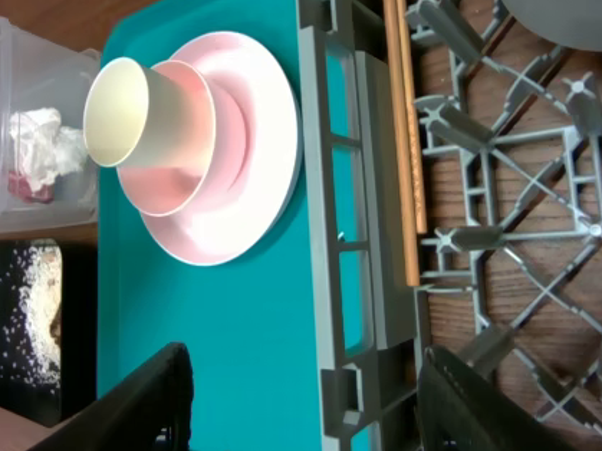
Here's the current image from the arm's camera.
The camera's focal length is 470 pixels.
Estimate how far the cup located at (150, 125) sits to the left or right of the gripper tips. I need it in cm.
left 10.2cm
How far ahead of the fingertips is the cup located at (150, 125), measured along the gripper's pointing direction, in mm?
224mm
